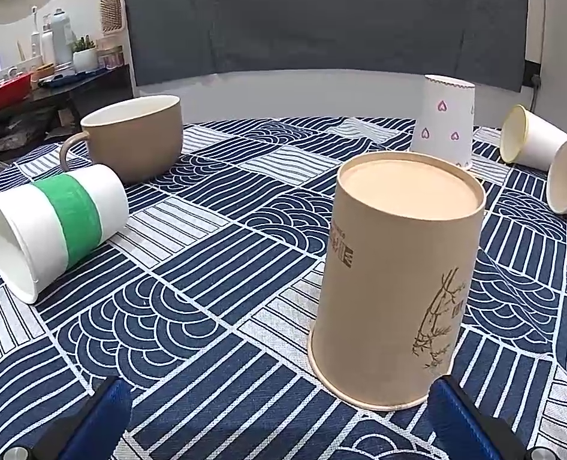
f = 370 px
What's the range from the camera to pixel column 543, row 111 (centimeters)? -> ~92.5 centimeters
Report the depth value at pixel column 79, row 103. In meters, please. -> ~0.696 meters
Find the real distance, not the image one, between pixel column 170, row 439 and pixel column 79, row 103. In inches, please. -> ~31.2 inches
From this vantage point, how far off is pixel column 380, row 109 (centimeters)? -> ~100.2 centimeters
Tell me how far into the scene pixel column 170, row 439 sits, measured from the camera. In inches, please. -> ~4.9 inches
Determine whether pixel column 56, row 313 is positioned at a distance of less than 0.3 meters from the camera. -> Yep
